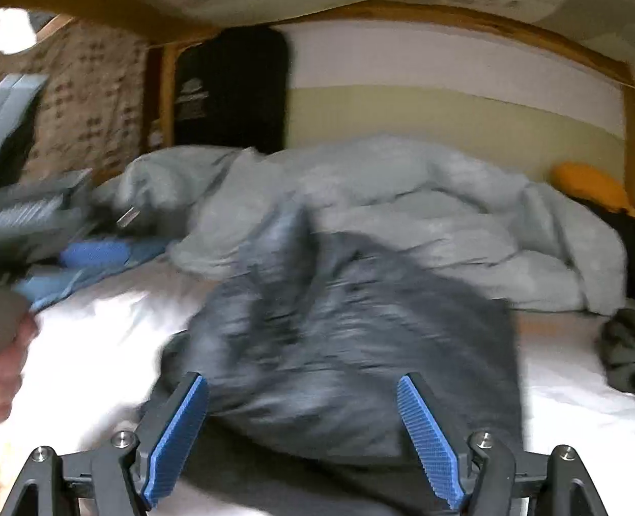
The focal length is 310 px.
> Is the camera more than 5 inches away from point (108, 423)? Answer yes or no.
Yes
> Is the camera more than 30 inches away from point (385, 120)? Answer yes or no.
Yes
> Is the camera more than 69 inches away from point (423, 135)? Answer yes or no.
No
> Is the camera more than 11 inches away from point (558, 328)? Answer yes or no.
Yes
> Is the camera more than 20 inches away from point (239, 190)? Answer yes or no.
Yes
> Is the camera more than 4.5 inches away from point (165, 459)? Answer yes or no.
No
